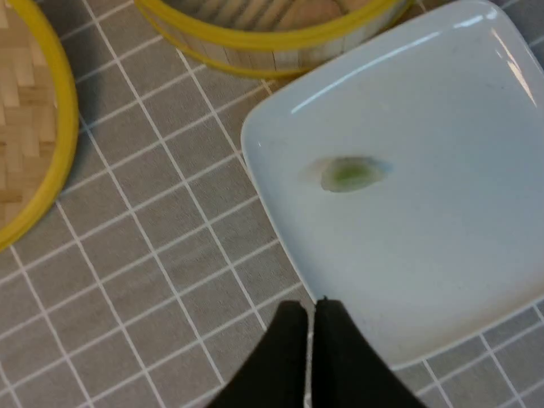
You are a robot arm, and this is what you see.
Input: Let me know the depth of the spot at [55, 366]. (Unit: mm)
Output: 401 millimetres.
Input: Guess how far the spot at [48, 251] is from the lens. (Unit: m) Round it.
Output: 0.41 metres.
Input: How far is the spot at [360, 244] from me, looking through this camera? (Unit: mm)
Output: 394 millimetres.
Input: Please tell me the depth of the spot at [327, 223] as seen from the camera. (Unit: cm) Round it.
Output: 40 centimetres.
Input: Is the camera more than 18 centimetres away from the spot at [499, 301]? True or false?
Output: True.
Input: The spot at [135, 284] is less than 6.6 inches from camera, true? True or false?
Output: False.
